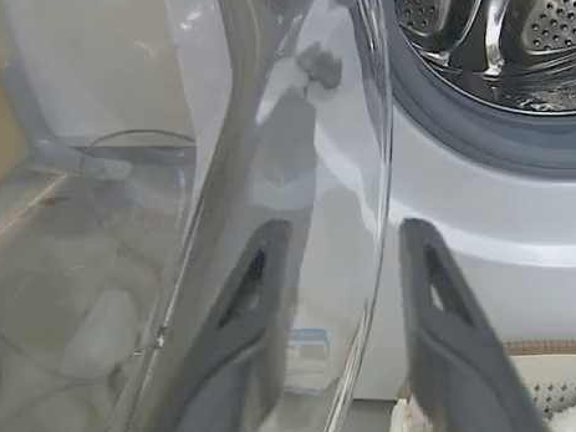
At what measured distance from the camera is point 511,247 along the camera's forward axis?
1.690ft

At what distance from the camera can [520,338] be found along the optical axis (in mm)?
563

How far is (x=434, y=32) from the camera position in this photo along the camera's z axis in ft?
2.612

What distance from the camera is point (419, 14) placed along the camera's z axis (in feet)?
2.576

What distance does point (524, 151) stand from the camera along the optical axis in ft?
1.541

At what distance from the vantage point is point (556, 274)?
0.509m

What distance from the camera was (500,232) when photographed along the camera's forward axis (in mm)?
514

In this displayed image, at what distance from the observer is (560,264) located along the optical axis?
50.4 centimetres
